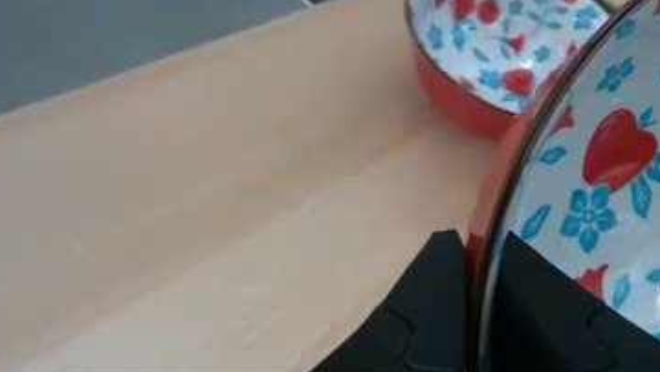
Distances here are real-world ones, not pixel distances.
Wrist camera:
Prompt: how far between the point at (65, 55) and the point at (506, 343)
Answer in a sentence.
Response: Measured point to point, the point at (65, 55) and the point at (506, 343) are 1.745 m apart.

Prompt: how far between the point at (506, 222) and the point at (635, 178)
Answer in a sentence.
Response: Measured point to point, the point at (506, 222) and the point at (635, 178) are 0.059 m apart.

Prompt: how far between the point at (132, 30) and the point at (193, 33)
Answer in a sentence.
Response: Measured point to point, the point at (132, 30) and the point at (193, 33) are 0.159 m apart.

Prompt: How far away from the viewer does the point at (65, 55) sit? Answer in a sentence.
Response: Looking through the camera, the point at (65, 55) is about 1.637 m away.

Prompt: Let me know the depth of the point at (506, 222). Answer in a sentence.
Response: The range from the camera to the point at (506, 222) is 0.083 m.

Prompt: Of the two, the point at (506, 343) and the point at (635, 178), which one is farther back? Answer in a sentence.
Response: Between the point at (506, 343) and the point at (635, 178), the one lying at greater depth is the point at (635, 178).

